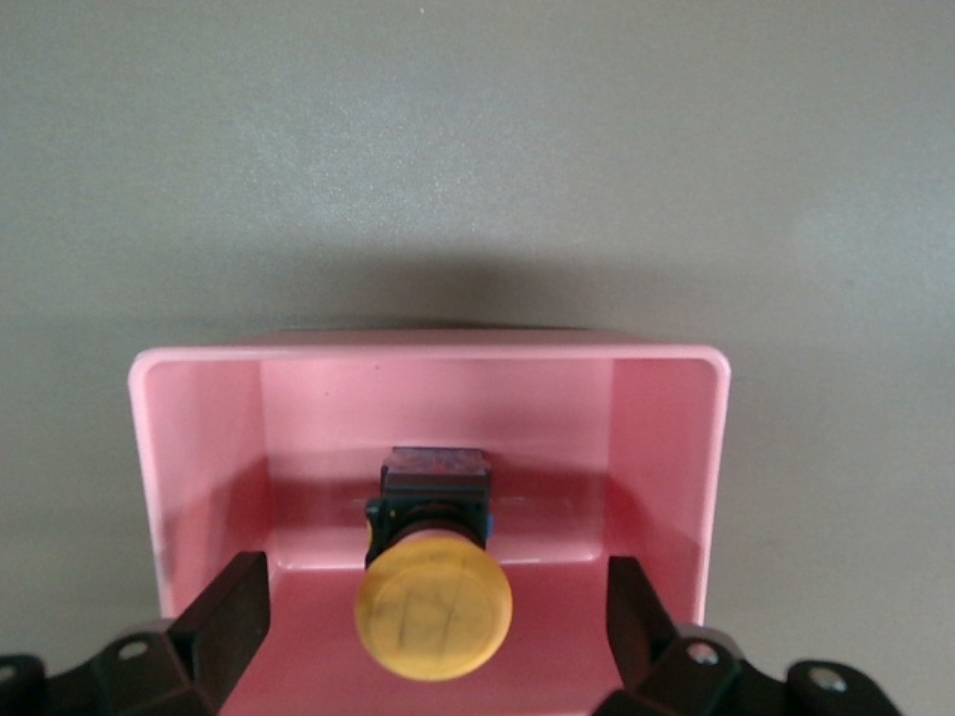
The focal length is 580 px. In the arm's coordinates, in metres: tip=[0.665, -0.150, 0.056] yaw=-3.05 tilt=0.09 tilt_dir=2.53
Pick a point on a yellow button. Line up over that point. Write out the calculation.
Yellow button: at (433, 604)
Spot straight below the gripper: (443, 570)
Offset right in the image ≈ -0.002 m
Offset up in the image ≈ 0.007 m (measured parallel to the ground, though from here the point appears below the landing spot)
Image right, in the arm's axes = (cos(yaw), sin(yaw)) = (cos(-3.05), sin(-3.05)) = (-0.996, -0.091)
Image up, in the arm's axes = (-sin(yaw), cos(yaw)) = (0.091, -0.996)
Move = offset right × image right + offset up × image up = -0.002 × (-0.996, -0.091) + 0.007 × (0.091, -0.996) = (0.003, -0.007) m
New position = tip + move = (0.665, -0.150) + (0.003, -0.007) = (0.668, -0.157) m
Distance to move = √(0.003² + (-0.007)²) = 0.008 m
Lined up before moving (within 0.02 m)? 0.008 < 0.02, so yes
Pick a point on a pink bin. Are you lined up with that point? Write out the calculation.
Pink bin: at (266, 433)
Spot straight below the gripper: (443, 570)
Offset right in the image ≈ -0.061 m
Offset up in the image ≈ 0.027 m
Image right, in the arm's axes = (cos(yaw), sin(yaw)) = (cos(-3.05), sin(-3.05)) = (-0.996, -0.091)
Image up, in the arm's axes = (-sin(yaw), cos(yaw)) = (0.091, -0.996)
Move = offset right × image right + offset up × image up = -0.061 × (-0.996, -0.091) + 0.027 × (0.091, -0.996) = (0.063, -0.021) m
New position = tip + move = (0.665, -0.150) + (0.063, -0.021) = (0.728, -0.171) m
Distance to move = √(0.063² + (-0.021)²) = 0.066 m
Lined up (within 0.02 m)? 0.066 ≥ 0.02, so no
